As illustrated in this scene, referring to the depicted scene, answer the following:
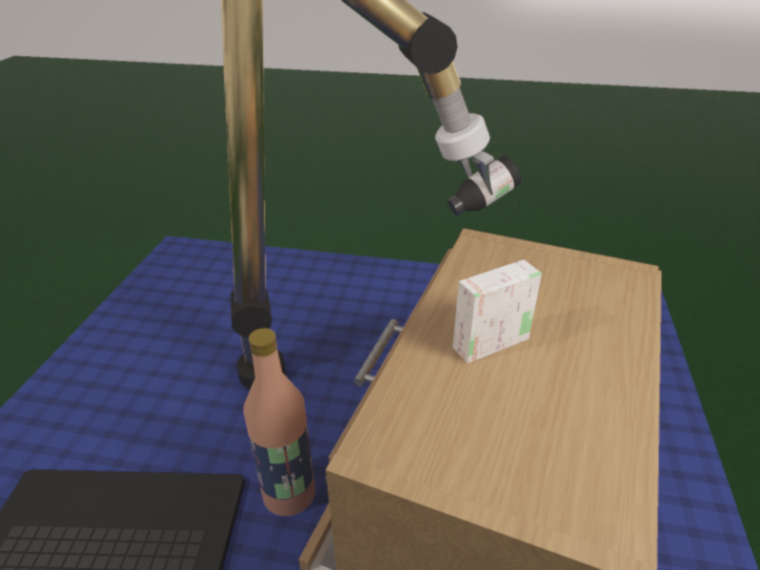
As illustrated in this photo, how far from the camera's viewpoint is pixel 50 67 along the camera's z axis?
508.1cm

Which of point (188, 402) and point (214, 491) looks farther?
point (188, 402)

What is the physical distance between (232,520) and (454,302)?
0.439 meters

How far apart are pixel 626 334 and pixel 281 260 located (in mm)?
876

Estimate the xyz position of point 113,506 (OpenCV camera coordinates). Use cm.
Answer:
(-37.4, 31.2, 78.9)

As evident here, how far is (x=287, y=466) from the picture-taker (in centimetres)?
72.6

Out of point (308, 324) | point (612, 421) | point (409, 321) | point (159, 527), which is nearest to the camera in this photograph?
point (612, 421)

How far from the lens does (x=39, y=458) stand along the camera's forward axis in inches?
34.25

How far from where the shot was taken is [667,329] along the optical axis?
1104 millimetres

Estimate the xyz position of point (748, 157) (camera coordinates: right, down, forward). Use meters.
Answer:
(2.222, -0.771, 3.389)

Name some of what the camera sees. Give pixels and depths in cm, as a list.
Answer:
- bottle (278, 431): 68.4 cm

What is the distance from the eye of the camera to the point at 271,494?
2.504 feet

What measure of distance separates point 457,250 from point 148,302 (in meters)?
0.751

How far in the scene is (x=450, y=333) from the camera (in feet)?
1.950

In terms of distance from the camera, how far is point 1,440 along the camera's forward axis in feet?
2.947

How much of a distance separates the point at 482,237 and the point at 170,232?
2.297m

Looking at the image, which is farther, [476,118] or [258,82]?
[476,118]

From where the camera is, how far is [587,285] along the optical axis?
0.662m
